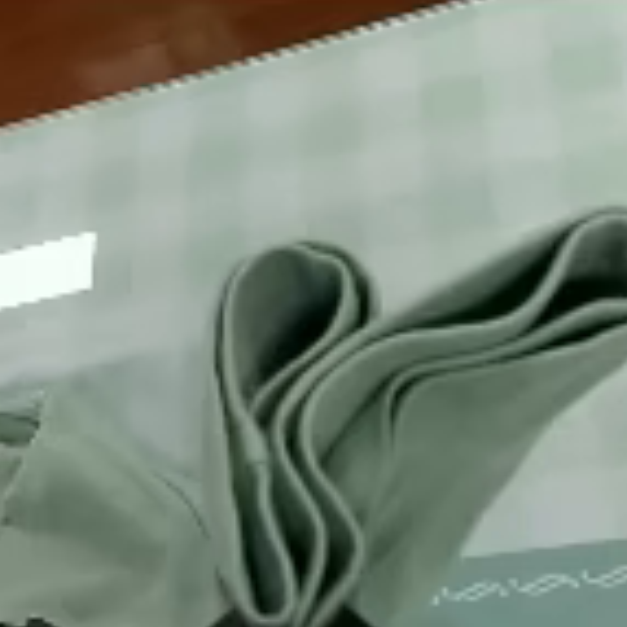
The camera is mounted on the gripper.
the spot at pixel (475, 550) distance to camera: 50.6 cm.
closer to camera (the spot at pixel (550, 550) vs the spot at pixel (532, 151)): The spot at pixel (550, 550).
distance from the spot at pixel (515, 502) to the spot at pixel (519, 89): 25.9 cm.
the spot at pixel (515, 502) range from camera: 51.1 cm.
